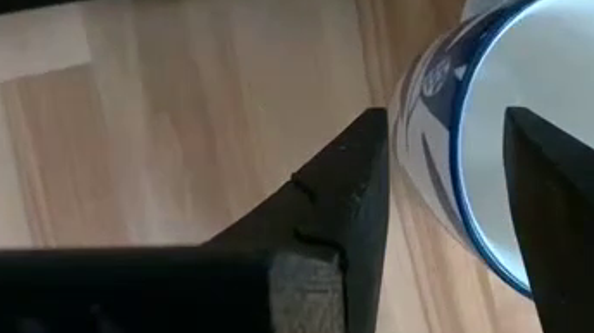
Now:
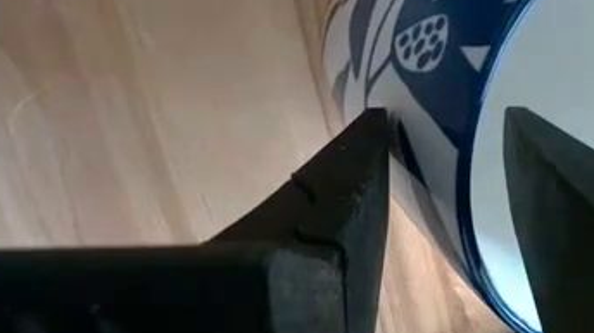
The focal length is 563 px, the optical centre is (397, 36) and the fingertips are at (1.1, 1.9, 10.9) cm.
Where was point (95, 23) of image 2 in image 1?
[226, 97]
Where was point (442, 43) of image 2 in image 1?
[445, 72]
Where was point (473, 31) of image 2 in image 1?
[461, 58]
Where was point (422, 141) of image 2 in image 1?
[437, 149]
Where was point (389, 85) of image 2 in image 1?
[418, 113]
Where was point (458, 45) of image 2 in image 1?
[453, 69]
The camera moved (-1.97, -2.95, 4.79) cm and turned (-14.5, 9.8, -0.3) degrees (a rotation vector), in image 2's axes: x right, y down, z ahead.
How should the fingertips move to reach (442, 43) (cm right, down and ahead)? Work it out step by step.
Match in image 1: (445, 72)
Lens distortion: small
Corrected for the turn = (445, 72) rotated by (14.5, -9.8, 0.3) degrees = (348, -72)
Parallax in y = -72 - 43 = -115 px
Pixels from centre = -72 - 36 = -108 px
Depth = (focal length * move down - pixels from centre * move ahead) / parallax = (563 * (-2.95) - (-108) * 4.79) / (-115) = (-1660.85 - (-517.32)) / (-115) = -1143.53 / (-115) = 9.9 cm
Right of the camera = (x - centre x) * depth / focal length = (442 - 397) * 9.9 / 563 = 0.8 cm
Down from the camera = (y - centre y) * depth / focal length = (43 - 36) * 9.9 / 563 = 0.1 cm
Offset = (right, down, depth) - fingertips = (0.8, 0.1, 9.9) - (1.1, 1.9, 10.9) = (-0.3, -1.8, -1.0) cm
Between the fingers? no
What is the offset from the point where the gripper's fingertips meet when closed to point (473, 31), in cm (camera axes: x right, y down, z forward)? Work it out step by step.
Match in image 1: (461, 58)
Lens distortion: small
Corrected for the turn = (461, 58) rotated by (14.5, -9.8, 0.3) degrees = (364, -86)
Parallax in y = -86 - 31 = -117 px
Pixels from centre = -86 - 36 = -122 px
Depth = (focal length * move down - pixels from centre * move ahead) / parallax = (563 * (-2.95) - (-122) * 4.79) / (-117) = (-1660.85 - (-584.38)) / (-117) = -1076.47 / (-117) = 9.2 cm
Right of the camera = (x - centre x) * depth / focal length = (473 - 397) * 9.2 / 563 = 1.2 cm
Down from the camera = (y - centre y) * depth / focal length = (31 - 36) * 9.2 / 563 = -0.1 cm
Offset = (right, down, depth) - fingertips = (1.2, -0.1, 9.2) - (1.1, 1.9, 10.9) = (0.1, -2.0, -1.7) cm
Between the fingers? no
